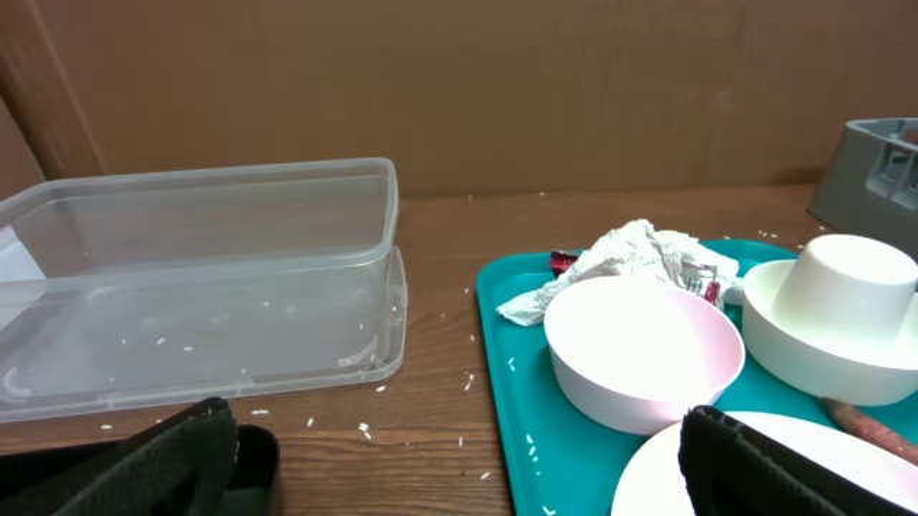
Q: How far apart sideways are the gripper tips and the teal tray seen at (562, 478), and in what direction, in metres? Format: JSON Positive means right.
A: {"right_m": 0.058}
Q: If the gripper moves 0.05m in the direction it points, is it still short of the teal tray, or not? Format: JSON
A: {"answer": true}
